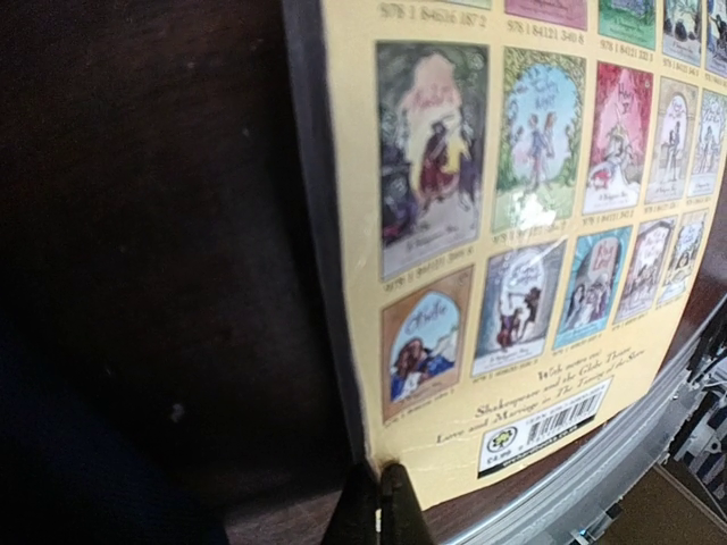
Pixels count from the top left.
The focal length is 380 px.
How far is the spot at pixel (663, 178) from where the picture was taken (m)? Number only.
0.074
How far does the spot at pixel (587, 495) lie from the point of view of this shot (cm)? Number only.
28.8
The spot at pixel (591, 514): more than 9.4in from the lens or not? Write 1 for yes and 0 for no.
1
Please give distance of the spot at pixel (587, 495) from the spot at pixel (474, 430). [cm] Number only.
30.9
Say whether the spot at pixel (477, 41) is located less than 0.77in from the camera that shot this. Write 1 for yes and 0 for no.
0
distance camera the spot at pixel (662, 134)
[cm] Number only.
6.8
